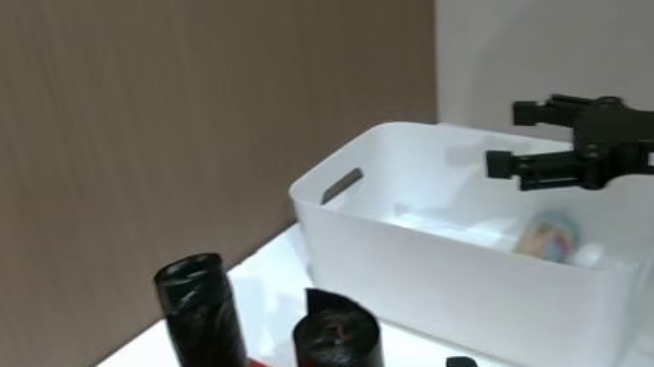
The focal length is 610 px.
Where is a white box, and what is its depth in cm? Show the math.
Location: (412, 238)
Endpoints: (304, 176), (640, 285)
Apparent span = √((640 − 304)² + (285 − 176)²) = 353 px
True span ≈ 29.8 cm
Distance from the camera = focal length × true span / apparent span = 610 × 29.8 / 353 = 51.5 cm
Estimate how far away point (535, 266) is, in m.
0.42
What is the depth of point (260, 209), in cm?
69.0
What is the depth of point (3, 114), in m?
0.45
